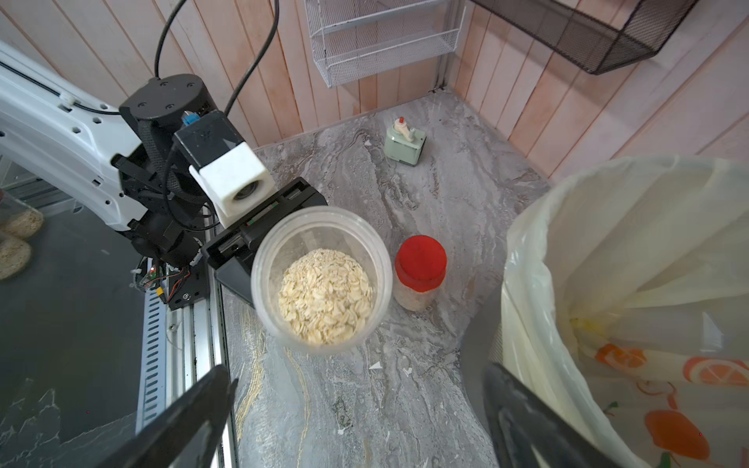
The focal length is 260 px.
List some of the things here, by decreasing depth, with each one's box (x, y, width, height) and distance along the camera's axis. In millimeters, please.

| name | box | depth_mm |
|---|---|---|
| small green box | [384, 125, 42, 41] | 594 |
| red-lidded jar | [393, 235, 54, 77] | 349 |

